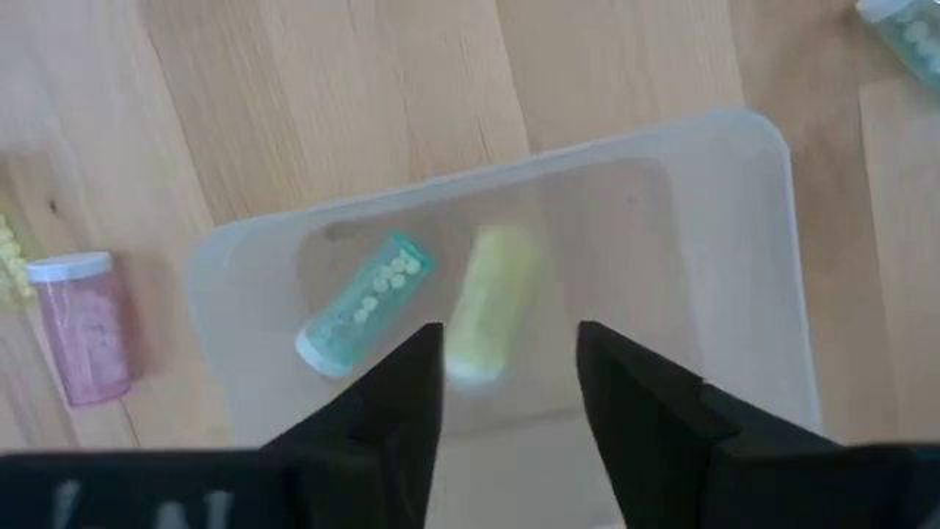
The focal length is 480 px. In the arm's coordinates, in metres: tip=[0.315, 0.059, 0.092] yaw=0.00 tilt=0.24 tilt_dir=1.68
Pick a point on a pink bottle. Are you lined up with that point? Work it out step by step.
Pink bottle: pixel (74, 279)
Where the gripper would land: (499, 280)
Offset right in the image ≈ -0.176 m
Offset up in the image ≈ 0.001 m
Image right, in the arm's axes = (cos(yaw), sin(yaw)) = (cos(0.00), sin(0.00)) = (1.000, 0.000)
Image up, in the arm's axes = (-sin(yaw), cos(yaw)) = (0.000, 1.000)
Move = offset right × image right + offset up × image up = -0.176 × (1.000, 0.000) + 0.001 × (0.000, 1.000) = (-0.176, 0.001) m
New position = tip + move = (0.315, 0.059) + (-0.176, 0.001) = (0.139, 0.060) m
Length of the move = √((-0.176)² + 0.001²) = 0.176 m
Lined up (within 0.02 m)? 0.176 ≥ 0.02, so no
